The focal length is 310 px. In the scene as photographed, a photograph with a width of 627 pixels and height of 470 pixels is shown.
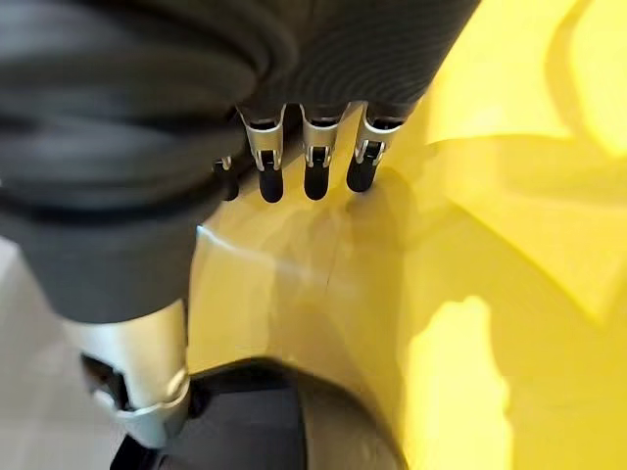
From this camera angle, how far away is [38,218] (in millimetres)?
53

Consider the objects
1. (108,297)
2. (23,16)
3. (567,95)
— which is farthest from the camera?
(567,95)

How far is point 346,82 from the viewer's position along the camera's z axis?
0.247 feet

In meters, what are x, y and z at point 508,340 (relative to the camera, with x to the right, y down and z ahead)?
(0.079, 0.034, 0.117)

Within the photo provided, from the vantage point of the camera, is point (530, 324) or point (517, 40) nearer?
point (530, 324)

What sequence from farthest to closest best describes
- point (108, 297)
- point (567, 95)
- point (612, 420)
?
point (567, 95)
point (612, 420)
point (108, 297)

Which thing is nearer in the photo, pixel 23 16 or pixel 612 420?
pixel 23 16

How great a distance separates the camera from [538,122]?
0.138m

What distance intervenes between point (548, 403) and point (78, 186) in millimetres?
153

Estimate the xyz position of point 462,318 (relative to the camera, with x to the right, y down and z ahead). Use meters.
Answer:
(0.067, 0.028, 0.126)

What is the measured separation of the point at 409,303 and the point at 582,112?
0.109 metres

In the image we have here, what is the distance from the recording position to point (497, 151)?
0.139 meters

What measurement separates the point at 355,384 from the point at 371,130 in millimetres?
116

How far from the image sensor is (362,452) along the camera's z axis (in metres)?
0.128

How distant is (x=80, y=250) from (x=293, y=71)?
0.057 metres

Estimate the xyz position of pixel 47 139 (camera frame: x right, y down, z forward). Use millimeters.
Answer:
(-38, -17, 46)

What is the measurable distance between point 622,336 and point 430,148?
0.109 metres

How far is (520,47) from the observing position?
149mm

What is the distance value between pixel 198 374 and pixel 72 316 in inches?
3.46

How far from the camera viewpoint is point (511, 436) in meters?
0.115

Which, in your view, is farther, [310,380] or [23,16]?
[310,380]

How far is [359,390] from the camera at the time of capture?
14.8cm

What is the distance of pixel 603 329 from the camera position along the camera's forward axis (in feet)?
0.341
